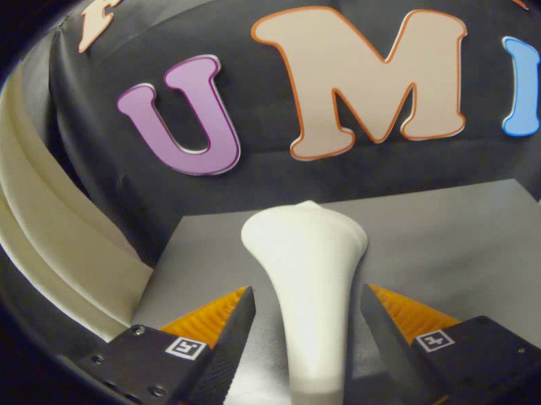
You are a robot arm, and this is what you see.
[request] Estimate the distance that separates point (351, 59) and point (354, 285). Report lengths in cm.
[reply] Approx. 32.9 cm.
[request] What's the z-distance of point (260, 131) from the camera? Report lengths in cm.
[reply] Approx. 34.7 cm.
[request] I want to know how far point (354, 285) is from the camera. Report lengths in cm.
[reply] Approx. 20.4 cm.
